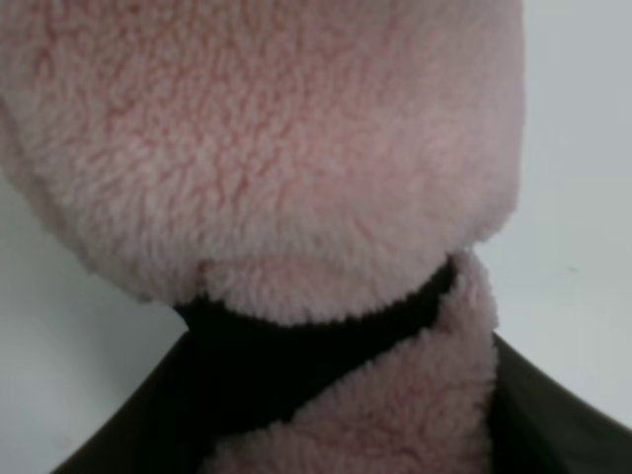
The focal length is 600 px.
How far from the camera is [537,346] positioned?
10.04 inches

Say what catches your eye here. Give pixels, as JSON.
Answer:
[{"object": "black band", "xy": [306, 346]}]

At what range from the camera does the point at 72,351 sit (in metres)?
0.226

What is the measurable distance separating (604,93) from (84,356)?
24.2 cm

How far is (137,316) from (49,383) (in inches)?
1.54

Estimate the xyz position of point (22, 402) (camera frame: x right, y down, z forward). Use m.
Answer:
(-0.108, 0.061, 0.222)

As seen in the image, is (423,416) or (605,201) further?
(605,201)

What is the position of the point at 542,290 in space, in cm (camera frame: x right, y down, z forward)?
(9.6, 2.3, 25.7)

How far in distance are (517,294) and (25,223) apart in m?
0.197

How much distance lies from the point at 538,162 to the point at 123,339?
185 mm

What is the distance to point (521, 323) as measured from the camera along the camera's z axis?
0.255 meters

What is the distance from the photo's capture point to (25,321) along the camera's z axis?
0.734ft

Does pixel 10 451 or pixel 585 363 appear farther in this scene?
pixel 585 363

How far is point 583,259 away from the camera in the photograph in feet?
0.856

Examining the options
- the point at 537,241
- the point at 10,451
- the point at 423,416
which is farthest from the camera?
the point at 537,241

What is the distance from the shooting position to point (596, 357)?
0.259 metres

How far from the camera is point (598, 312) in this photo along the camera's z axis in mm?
260

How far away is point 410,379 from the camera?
0.090 meters
